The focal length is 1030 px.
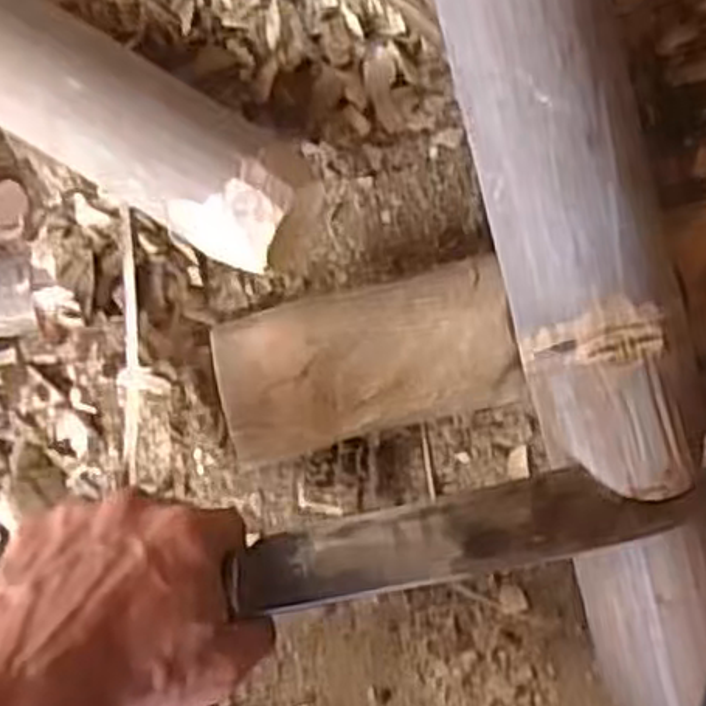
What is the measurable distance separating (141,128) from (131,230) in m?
0.073

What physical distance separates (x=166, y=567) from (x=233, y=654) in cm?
4.6

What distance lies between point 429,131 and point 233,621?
0.837 feet

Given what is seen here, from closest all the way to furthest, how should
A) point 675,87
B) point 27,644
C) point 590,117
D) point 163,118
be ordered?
point 27,644
point 590,117
point 163,118
point 675,87

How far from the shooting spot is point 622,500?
40.2 centimetres

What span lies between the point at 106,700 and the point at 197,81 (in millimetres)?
288

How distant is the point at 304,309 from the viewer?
1.567ft

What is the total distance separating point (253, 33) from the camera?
0.488 m

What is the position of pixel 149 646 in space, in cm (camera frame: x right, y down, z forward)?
(-7.1, 10.3, 37.0)

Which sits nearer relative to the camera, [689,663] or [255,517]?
[689,663]

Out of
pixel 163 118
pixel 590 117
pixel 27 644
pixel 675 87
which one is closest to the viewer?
pixel 27 644

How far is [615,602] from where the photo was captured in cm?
42.3

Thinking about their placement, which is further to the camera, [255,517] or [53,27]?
[255,517]

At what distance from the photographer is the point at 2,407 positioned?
526 millimetres

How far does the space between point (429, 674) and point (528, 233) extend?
23.5 cm

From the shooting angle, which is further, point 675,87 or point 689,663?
point 675,87

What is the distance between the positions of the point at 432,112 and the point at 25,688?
31.7cm

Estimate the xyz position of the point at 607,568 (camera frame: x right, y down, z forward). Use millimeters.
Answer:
(106, 89, 424)

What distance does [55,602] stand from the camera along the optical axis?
371 mm

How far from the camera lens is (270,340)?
47.4 centimetres

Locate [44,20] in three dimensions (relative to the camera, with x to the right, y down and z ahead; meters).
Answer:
(-0.135, -0.146, 0.458)

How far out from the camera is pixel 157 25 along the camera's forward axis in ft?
1.605

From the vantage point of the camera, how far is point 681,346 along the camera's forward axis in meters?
0.418
